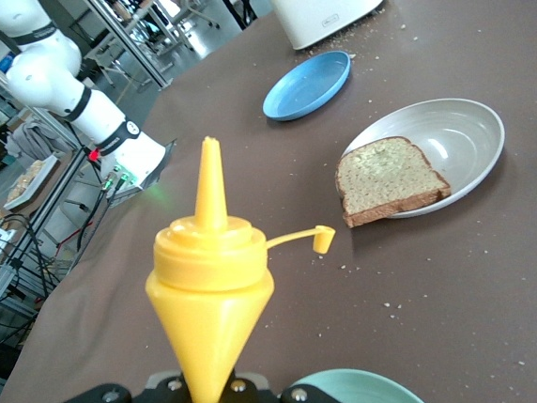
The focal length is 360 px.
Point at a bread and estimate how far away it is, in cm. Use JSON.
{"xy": [385, 178], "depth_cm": 44.1}
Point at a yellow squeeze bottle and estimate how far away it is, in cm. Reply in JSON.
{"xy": [210, 284], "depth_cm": 11.0}
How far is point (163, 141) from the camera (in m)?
1.121
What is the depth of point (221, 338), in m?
0.112
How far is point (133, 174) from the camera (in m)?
0.972
